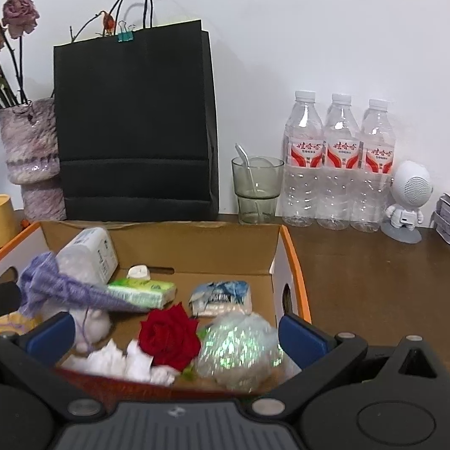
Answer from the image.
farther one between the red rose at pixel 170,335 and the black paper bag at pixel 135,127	the black paper bag
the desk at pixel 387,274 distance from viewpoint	36.3 centimetres
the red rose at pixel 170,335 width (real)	5.5 centimetres
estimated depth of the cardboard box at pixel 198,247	38.1 centimetres
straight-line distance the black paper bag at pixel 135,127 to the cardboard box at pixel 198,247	20.3 centimetres
